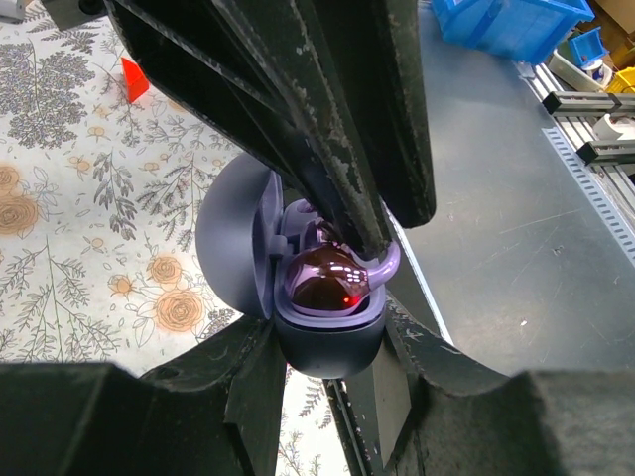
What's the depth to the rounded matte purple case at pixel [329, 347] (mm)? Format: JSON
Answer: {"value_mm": 100}
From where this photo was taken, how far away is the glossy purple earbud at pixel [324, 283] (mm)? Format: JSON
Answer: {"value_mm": 98}
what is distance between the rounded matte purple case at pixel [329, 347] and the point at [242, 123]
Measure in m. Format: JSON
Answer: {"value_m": 0.058}
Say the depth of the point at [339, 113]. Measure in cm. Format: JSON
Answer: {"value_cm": 7.8}
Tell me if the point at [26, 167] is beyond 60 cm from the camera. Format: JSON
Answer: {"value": false}
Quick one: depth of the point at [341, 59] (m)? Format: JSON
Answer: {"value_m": 0.089}
